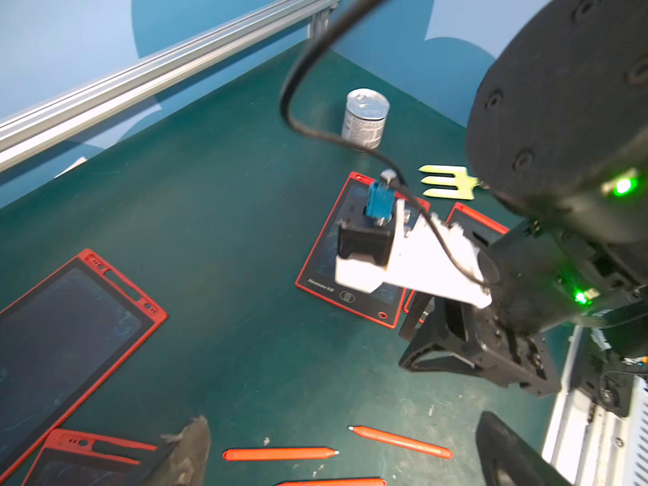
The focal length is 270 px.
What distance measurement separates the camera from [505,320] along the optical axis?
15.4 centimetres

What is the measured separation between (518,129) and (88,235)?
469mm

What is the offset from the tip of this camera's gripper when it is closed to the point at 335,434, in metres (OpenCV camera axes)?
(0.006, 0.135, 0.188)

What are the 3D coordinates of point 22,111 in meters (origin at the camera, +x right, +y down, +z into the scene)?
(-0.367, -0.150, 0.374)

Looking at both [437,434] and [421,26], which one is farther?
[421,26]

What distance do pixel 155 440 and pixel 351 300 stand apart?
24.8 centimetres

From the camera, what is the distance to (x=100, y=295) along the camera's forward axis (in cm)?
33.6

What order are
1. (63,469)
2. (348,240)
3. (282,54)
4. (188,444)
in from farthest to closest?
(282,54), (63,469), (348,240), (188,444)

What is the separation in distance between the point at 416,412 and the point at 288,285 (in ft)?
0.686

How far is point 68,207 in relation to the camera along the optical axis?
1.300 ft

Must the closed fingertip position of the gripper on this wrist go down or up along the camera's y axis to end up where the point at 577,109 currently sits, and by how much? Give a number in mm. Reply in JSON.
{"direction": "up", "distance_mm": 90}

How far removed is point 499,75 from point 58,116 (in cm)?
48.8

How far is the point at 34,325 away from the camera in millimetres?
316

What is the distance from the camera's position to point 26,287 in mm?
338

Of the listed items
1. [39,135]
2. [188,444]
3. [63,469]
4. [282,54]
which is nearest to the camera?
[188,444]

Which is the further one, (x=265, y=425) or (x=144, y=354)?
(x=144, y=354)

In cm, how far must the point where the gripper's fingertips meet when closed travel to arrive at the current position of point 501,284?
12.3

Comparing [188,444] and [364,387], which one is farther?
[364,387]

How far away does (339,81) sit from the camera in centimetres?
59.9

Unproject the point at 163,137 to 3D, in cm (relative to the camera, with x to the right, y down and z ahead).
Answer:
(-25.8, -15.6, 47.3)

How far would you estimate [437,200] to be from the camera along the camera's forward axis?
454 millimetres

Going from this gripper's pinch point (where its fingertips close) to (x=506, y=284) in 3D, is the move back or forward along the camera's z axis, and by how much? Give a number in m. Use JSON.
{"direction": "forward", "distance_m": 0.062}

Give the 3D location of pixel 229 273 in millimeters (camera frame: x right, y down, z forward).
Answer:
(-121, 39, 362)

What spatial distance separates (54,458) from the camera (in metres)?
0.257

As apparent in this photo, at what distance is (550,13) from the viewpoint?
0.081 metres

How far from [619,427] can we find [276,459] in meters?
0.419

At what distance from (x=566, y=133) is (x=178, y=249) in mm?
400
